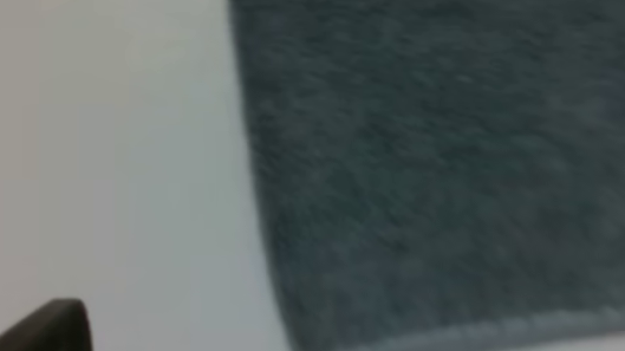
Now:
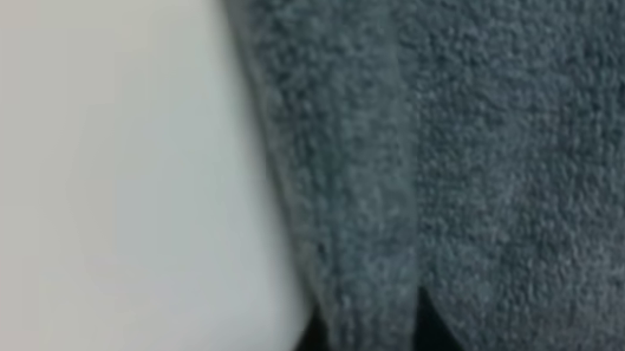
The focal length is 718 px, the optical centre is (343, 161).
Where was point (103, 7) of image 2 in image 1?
[197, 2]
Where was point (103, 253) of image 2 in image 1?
[195, 156]
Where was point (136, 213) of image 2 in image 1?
[216, 129]
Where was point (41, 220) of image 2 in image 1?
[157, 135]
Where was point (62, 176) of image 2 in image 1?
[170, 107]
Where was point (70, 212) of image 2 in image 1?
[175, 130]
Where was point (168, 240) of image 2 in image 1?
[236, 146]
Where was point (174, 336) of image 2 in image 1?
[240, 209]
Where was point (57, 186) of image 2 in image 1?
[167, 113]
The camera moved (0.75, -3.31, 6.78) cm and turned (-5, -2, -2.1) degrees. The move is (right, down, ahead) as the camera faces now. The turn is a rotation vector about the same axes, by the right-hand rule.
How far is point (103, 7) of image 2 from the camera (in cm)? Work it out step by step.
Same point in image 1: (197, 2)
Lens distortion: small
Corrected for the turn = (197, 2) rotated by (5, 2, 2.1) degrees = (227, -69)
Disparity in x = 227 − 103 = 124 px
Pixels from centre = 227 − 343 = -116 px
Depth = (focal length × move right − pixels from centre × move ahead) ÷ disparity = (718 × 0.75 − (-116) × 6.78) ÷ 124 = (538.5 − (-786.48)) ÷ 124 = 1324.98 ÷ 124 = 10.7 cm
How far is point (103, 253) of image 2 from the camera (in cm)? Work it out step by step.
Same point in image 1: (195, 156)
Lens distortion: small
Corrected for the turn = (195, 156) rotated by (5, 2, 2.1) degrees = (222, 88)
Disparity in y = 88 − 253 = -165 px
Pixels from centre = 88 − 161 = -73 px
Depth = (focal length × move down − pixels from centre × move ahead) ÷ disparity = (718 × (-3.31) − (-73) × 6.78) ÷ (-165) = (-2376.58 − (-494.94)) ÷ (-165) = -1881.64 ÷ (-165) = 11.4 cm
